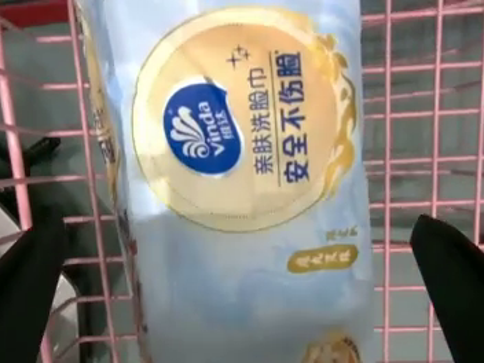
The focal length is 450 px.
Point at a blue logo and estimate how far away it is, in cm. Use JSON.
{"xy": [201, 131], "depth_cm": 12.7}
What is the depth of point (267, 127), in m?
0.126
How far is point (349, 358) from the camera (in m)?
0.139
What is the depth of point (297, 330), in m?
0.136
